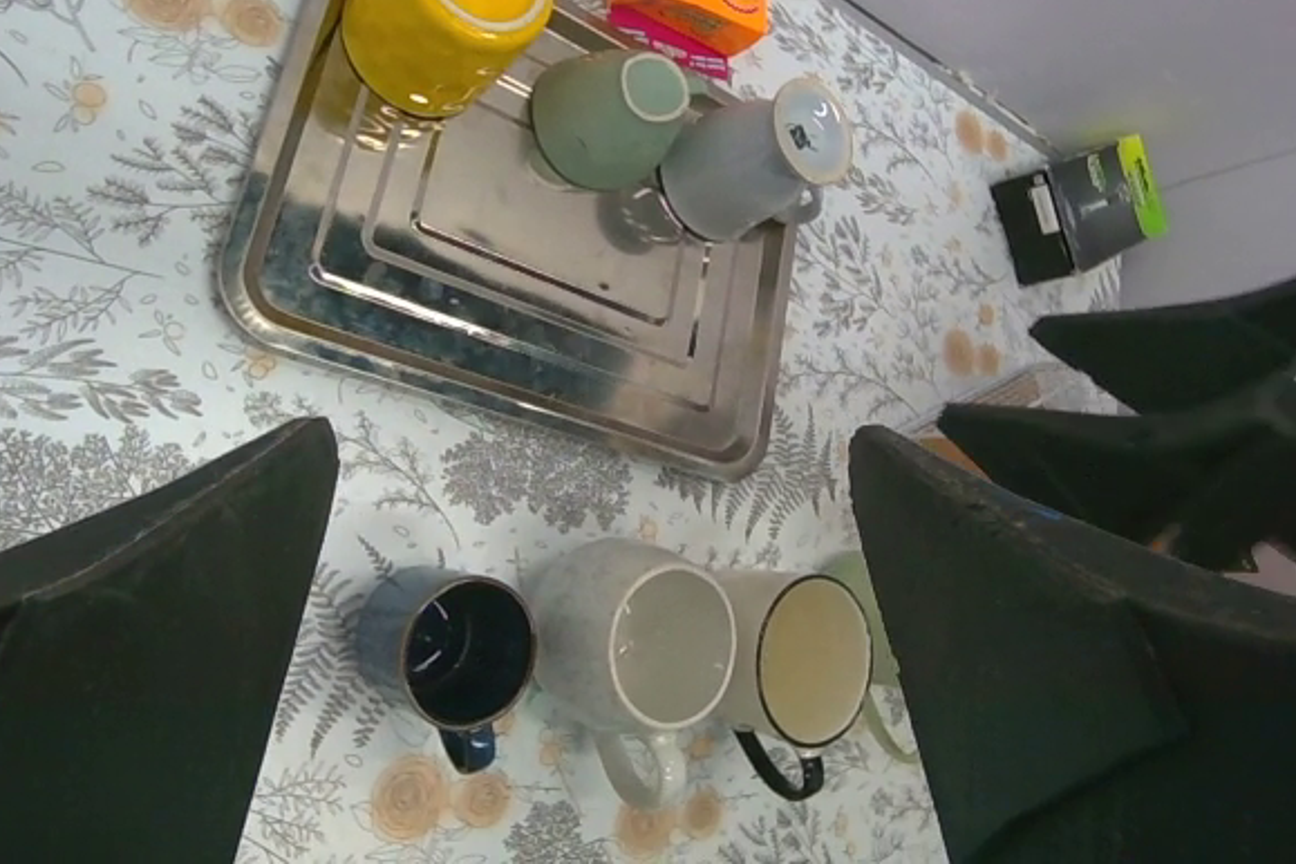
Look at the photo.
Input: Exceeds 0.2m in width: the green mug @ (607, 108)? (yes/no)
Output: no
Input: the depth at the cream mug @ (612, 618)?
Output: 0.405m
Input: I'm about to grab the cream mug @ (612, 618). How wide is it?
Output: 0.095m
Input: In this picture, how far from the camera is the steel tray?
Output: 0.468m
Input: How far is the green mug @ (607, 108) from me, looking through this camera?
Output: 0.491m
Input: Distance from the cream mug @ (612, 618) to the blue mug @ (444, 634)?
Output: 0.086m
